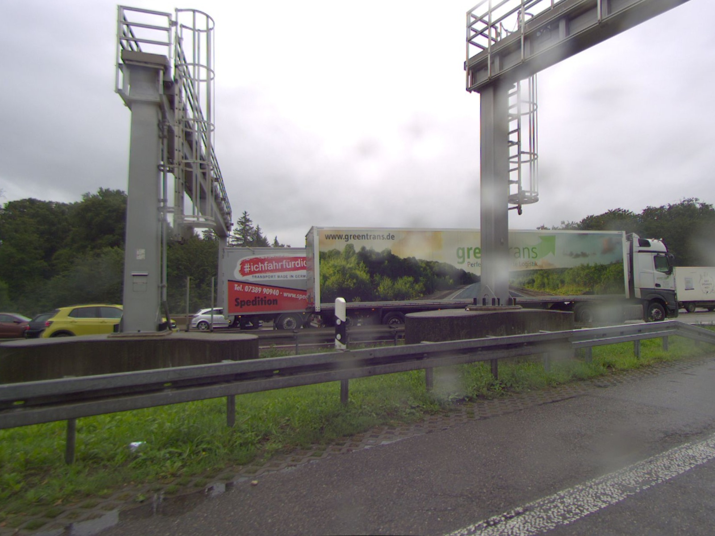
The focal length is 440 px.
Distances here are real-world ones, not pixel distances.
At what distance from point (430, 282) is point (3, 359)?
12501mm

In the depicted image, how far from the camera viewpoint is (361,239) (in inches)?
634

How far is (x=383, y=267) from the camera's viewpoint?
16182mm

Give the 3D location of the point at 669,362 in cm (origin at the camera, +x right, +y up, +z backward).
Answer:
(579, -167, -793)

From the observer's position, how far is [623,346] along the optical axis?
33.0 feet

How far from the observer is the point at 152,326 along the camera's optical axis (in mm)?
9015

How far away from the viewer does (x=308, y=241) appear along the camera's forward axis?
15668 mm

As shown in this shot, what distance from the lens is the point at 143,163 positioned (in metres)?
9.12

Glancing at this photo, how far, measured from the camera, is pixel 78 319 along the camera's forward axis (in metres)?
15.0

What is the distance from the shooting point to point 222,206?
2595 centimetres

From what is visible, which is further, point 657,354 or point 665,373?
point 657,354

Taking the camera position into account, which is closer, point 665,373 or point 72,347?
point 665,373

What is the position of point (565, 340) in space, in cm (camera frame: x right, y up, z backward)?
(343, -114, -709)

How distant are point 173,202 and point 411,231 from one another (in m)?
9.39

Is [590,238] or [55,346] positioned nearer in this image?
[55,346]

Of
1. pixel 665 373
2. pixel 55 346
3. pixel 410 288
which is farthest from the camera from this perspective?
pixel 410 288

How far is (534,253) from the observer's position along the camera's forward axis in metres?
17.7

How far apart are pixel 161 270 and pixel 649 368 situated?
944cm

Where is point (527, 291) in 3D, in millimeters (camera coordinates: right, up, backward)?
(6874, -913, -17508)

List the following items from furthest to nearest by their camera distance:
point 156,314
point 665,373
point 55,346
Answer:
point 156,314 → point 55,346 → point 665,373

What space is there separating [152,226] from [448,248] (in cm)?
1090

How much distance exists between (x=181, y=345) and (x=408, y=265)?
960 centimetres

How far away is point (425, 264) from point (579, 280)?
6892 mm
